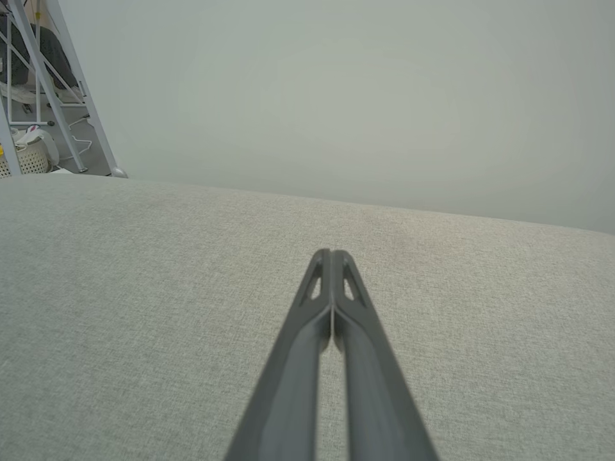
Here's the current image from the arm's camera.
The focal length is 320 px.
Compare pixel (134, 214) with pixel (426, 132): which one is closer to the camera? Pixel (134, 214)
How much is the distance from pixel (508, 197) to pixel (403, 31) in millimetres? 318 mm
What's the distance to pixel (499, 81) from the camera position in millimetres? 422 mm
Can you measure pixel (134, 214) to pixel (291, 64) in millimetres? 317 mm
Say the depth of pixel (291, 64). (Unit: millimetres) 486 mm
